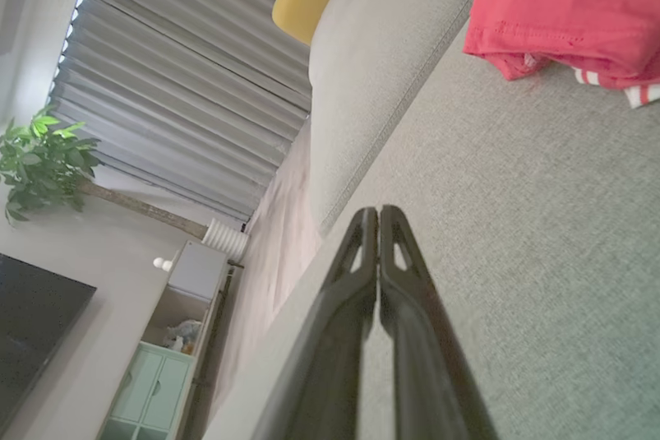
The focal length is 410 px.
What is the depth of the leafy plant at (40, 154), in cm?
297.5
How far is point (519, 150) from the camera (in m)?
0.21
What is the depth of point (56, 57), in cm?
320.0
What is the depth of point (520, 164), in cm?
21.0
